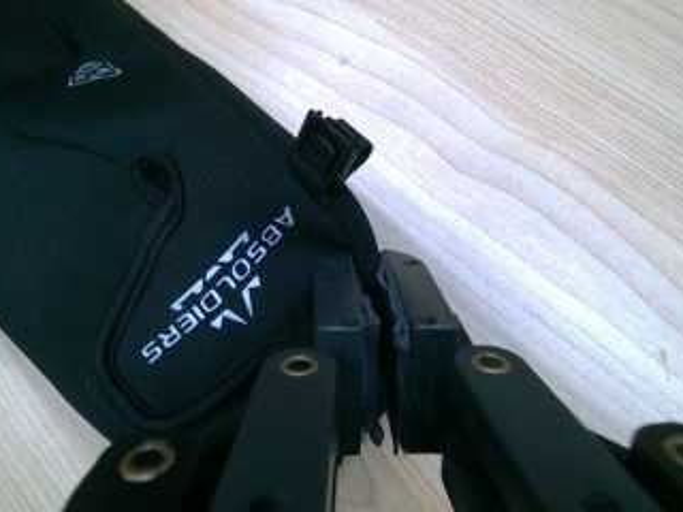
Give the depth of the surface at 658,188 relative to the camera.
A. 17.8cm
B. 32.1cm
A. 17.8cm
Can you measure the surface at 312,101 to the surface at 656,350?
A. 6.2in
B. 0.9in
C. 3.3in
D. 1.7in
A. 6.2in
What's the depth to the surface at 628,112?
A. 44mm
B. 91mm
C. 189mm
C. 189mm
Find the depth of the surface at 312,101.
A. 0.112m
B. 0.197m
B. 0.197m
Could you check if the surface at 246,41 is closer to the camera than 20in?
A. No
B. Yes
B. Yes
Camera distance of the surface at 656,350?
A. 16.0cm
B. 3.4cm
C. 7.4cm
A. 16.0cm
